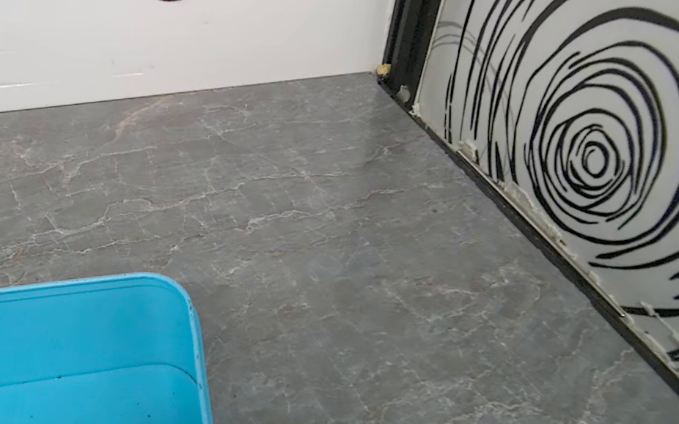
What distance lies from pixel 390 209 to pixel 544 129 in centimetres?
14.0

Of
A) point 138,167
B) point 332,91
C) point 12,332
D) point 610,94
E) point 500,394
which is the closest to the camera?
point 12,332

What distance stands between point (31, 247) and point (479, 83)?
0.371 m

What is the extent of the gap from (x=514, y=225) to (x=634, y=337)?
9.4 centimetres

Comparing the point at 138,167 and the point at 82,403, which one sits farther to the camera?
the point at 138,167

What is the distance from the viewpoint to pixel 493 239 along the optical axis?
1.052ft

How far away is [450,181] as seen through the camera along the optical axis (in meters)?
0.362

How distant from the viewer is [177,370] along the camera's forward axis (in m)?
0.209

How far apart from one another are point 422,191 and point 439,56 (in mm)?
200

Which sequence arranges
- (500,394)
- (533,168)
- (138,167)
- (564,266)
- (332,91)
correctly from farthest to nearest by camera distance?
1. (332,91)
2. (533,168)
3. (564,266)
4. (138,167)
5. (500,394)

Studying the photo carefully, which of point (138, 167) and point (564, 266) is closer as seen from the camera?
point (138, 167)

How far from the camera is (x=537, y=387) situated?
0.244m

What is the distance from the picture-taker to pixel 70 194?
0.296m

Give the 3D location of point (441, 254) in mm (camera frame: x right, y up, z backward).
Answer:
(52, -24, -305)

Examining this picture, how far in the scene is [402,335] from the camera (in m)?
0.254

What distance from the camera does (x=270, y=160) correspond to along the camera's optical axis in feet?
1.168

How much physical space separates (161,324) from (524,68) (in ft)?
1.076

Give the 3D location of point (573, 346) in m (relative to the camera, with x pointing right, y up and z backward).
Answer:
(0.102, -0.060, -0.266)

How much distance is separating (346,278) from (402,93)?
0.294m

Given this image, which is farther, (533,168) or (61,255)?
(533,168)

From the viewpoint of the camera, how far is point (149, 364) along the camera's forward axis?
0.680 ft

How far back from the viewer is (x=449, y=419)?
222mm

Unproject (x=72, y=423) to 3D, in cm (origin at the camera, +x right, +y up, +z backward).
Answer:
(-11.0, -8.3, -17.9)
